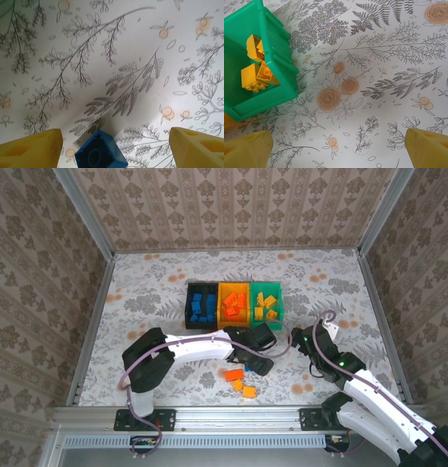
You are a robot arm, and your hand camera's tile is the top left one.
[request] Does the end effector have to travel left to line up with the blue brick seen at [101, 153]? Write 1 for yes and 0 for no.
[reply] 1
